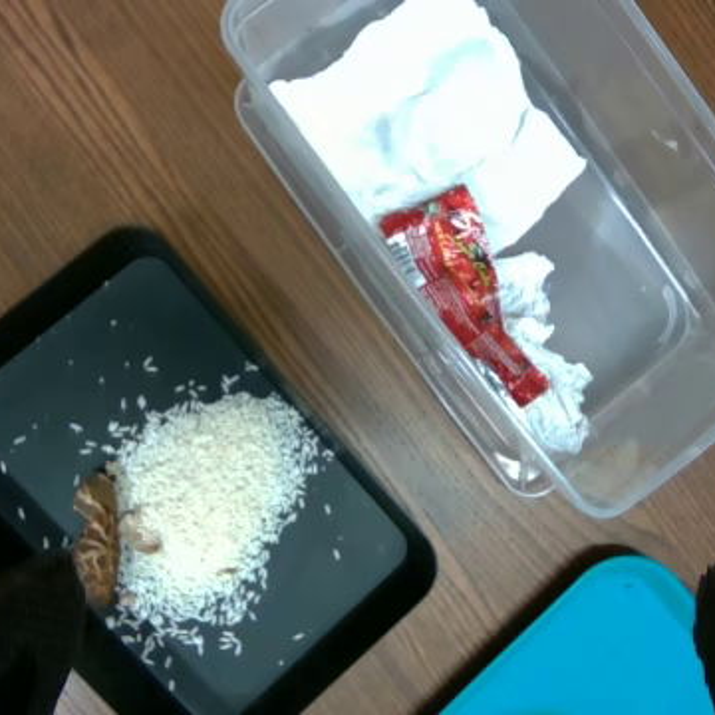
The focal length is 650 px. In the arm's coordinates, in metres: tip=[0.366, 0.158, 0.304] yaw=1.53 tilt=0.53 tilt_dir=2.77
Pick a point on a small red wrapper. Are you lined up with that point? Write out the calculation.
Small red wrapper: pixel (433, 231)
Spot straight below the gripper: (299, 432)
Offset right in the picture ≈ 0.075 m
Offset up in the picture ≈ 0.120 m
Picture right, in the arm's axes = (cos(yaw), sin(yaw)) = (cos(1.53), sin(1.53)) = (0.041, 0.999)
Picture up, in the arm's axes = (-sin(yaw), cos(yaw)) = (-0.999, 0.041)
Move = offset right × picture right + offset up × picture up = 0.075 × (0.041, 0.999) + 0.120 × (-0.999, 0.041) = (-0.117, 0.080) m
New position = tip + move = (0.366, 0.158) + (-0.117, 0.080) = (0.249, 0.238) m
Distance to move = √((-0.117)² + 0.080²) = 0.142 m
Lined up (within 0.02 m)? 0.142 ≥ 0.02, so no
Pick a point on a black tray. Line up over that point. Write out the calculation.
Black tray: pixel (124, 308)
Spot straight below the gripper: (299, 432)
Offset right in the picture ≈ -0.103 m
Offset up in the picture ≈ 0.073 m
Picture right, in the arm's axes = (cos(yaw), sin(yaw)) = (cos(1.53), sin(1.53)) = (0.041, 0.999)
Picture up, in the arm's axes = (-sin(yaw), cos(yaw)) = (-0.999, 0.041)
Move = offset right × picture right + offset up × picture up = -0.103 × (0.041, 0.999) + 0.073 × (-0.999, 0.041) = (-0.077, -0.100) m
New position = tip + move = (0.366, 0.158) + (-0.077, -0.100) = (0.289, 0.058) m
Distance to move = √((-0.077)² + (-0.100)²) = 0.126 m
Already lined up (within 0.02 m)? 0.126 ≥ 0.02, so no
